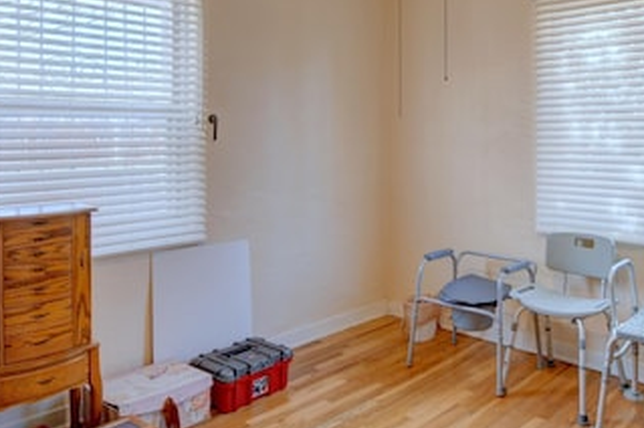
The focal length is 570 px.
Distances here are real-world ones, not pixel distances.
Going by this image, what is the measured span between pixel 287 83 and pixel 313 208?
0.80 meters

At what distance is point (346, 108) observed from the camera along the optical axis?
3764 millimetres

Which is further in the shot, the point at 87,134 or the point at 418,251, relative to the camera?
the point at 418,251

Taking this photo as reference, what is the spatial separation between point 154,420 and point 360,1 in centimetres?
268

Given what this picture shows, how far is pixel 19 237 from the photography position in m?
2.36

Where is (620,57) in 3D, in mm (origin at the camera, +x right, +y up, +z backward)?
(1555, 806, -2664)

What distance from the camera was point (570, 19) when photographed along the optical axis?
2.85 metres

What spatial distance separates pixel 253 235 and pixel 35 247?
1.22 m

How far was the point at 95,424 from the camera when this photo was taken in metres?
2.60

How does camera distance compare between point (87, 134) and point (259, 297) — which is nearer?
point (87, 134)

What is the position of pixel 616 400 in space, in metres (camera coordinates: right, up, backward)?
(1.43, -0.90, -2.69)

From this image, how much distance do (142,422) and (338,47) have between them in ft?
7.64

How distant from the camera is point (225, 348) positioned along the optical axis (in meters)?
3.25

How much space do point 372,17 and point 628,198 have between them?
2098 mm

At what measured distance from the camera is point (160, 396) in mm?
2733

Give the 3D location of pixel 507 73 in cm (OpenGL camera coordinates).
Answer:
(113, 85, -323)

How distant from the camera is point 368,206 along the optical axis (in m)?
4.00

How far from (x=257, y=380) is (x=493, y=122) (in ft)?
6.35

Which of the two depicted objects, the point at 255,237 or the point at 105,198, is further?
the point at 255,237

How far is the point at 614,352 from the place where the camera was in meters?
2.42

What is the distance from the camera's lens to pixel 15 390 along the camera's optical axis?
242cm
